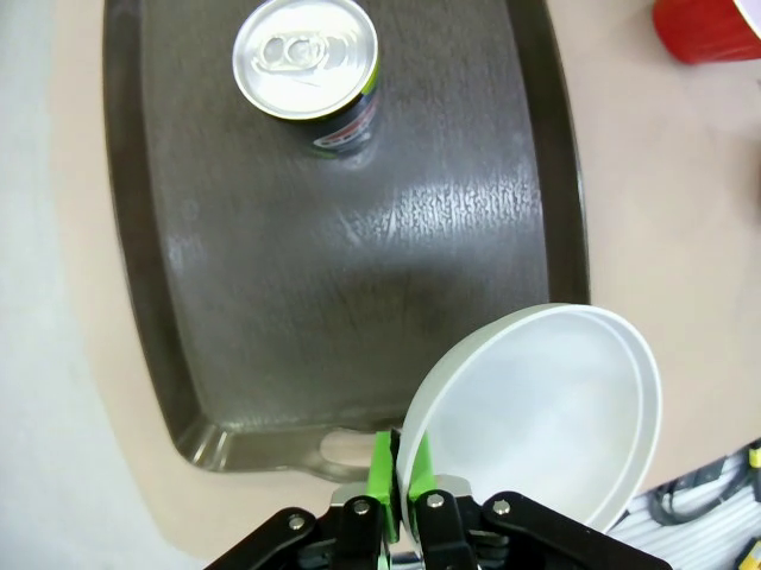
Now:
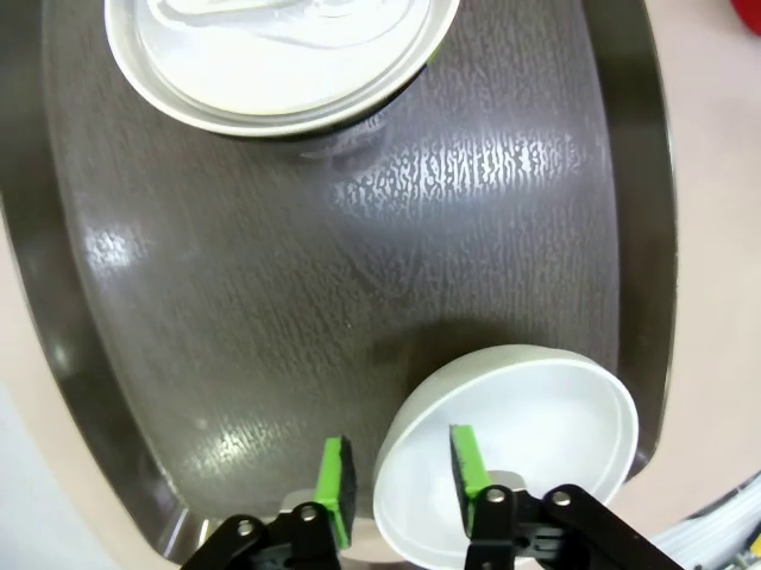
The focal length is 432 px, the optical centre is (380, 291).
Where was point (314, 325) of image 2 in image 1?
[321, 269]
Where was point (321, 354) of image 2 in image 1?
[324, 291]
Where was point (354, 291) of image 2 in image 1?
[349, 246]
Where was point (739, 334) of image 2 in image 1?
[673, 310]
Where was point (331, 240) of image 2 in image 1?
[335, 210]
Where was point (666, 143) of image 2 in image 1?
[573, 145]
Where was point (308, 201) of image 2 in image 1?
[322, 184]
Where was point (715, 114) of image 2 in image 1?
[635, 127]
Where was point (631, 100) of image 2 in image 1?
[550, 117]
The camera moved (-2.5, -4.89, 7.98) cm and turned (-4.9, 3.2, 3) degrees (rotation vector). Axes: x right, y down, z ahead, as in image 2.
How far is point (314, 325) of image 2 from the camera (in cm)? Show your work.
Match in image 1: (321, 269)
Lens distortion: small
With the camera's turn undone = (321, 269) rotated by (4.9, -3.2, -3) degrees = (294, 235)
Parallax in y = 235 - 325 = -90 px
Pixels from centre = 235 - 291 = -56 px
Depth = (focal length * move down - pixels from centre * move ahead) / parallax = (432 * (-4.89) - (-56) * 7.98) / (-90) = (-2112.48 - (-446.88)) / (-90) = -1665.6 / (-90) = 18.5 cm
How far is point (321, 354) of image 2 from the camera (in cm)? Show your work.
Match in image 1: (324, 291)
Lens distortion: small
With the camera's turn undone = (324, 291) rotated by (4.9, -3.2, -3) degrees = (298, 257)
Parallax in y = 257 - 354 = -97 px
Pixels from centre = 257 - 291 = -34 px
Depth = (focal length * move down - pixels from centre * move ahead) / parallax = (432 * (-4.89) - (-34) * 7.98) / (-97) = (-2112.48 - (-271.32)) / (-97) = -1841.16 / (-97) = 19.0 cm
